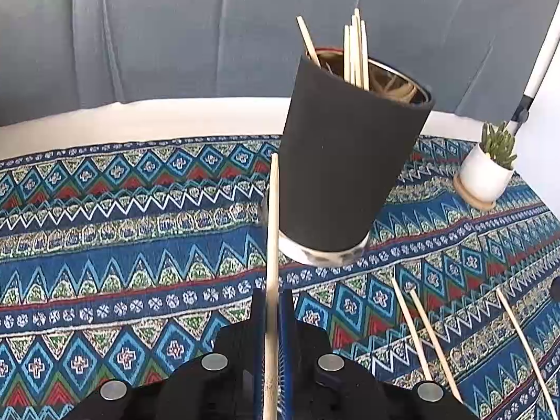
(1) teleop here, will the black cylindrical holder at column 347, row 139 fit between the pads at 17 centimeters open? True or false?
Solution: true
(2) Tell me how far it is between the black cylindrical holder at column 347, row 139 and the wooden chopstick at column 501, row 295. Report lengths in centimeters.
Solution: about 27.3 centimeters
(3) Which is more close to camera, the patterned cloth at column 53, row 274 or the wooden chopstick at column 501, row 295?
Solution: the patterned cloth
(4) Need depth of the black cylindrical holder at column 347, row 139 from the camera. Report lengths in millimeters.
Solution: about 207 millimeters
